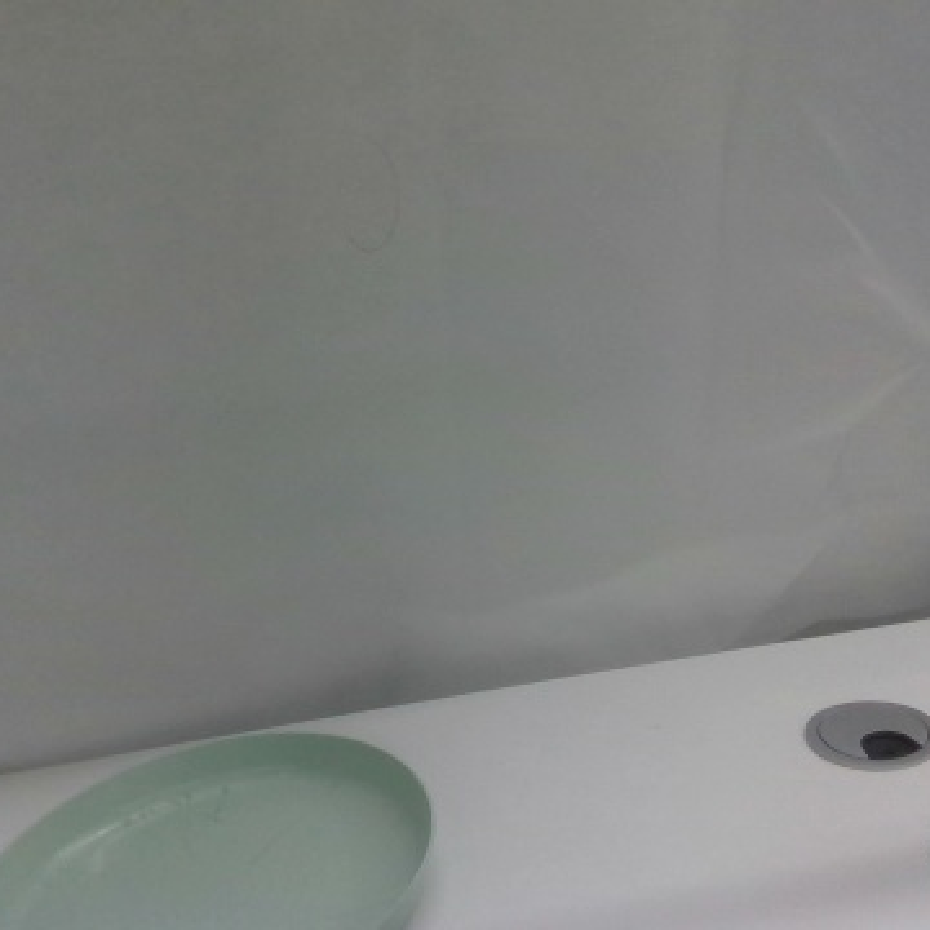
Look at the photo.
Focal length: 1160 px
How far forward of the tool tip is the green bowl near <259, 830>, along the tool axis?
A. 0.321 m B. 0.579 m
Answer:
A
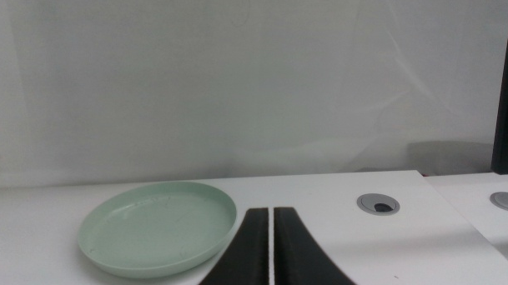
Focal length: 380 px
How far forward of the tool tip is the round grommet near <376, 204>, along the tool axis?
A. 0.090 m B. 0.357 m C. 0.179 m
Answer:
B
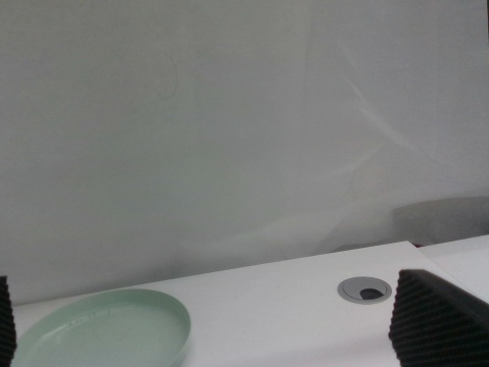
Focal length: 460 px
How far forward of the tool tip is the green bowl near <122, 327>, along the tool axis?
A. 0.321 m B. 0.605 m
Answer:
A
